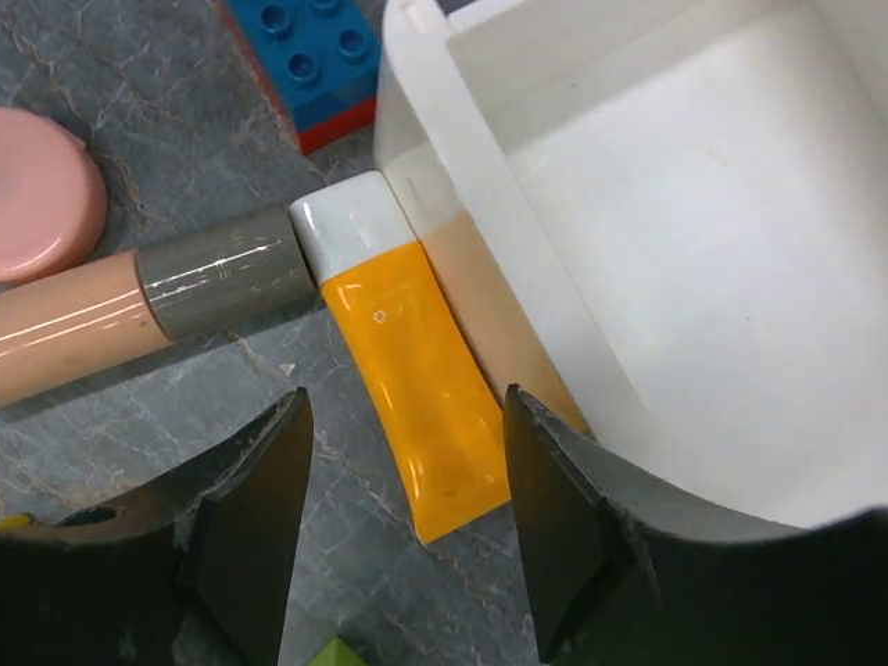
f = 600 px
Project the centers of the white cap near (348, 218) and the pink disc onto the image's horizontal axis. Which end of the resulting interval, right or left, comes from the pink disc?

left

Sorting the white cap near (348, 218) and the pink disc by pixel x in descending order, which comes first, the white cap near (348, 218) or the pink disc?

the white cap

